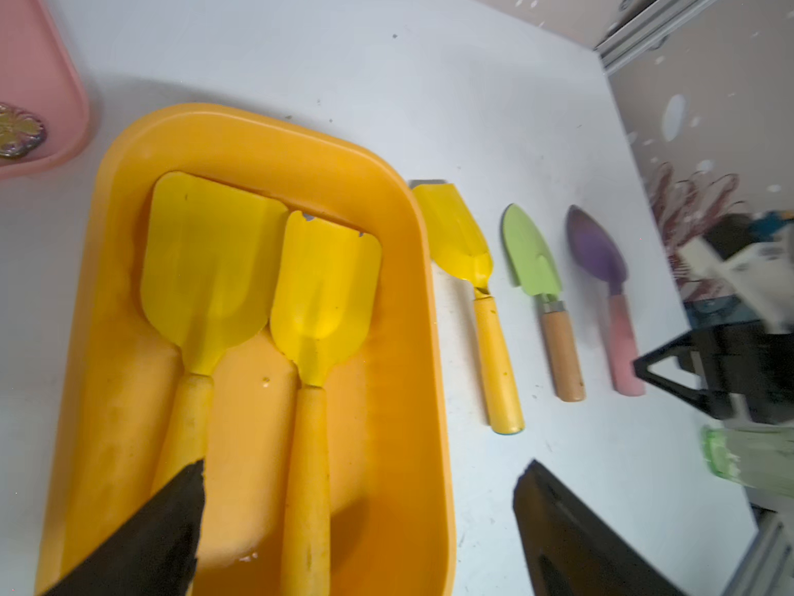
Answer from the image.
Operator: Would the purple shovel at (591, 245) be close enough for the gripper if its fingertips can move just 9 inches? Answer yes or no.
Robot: No
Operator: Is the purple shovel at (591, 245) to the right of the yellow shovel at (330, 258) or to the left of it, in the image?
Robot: Right
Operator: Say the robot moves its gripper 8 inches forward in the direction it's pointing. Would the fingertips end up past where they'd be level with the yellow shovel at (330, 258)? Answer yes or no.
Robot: Yes
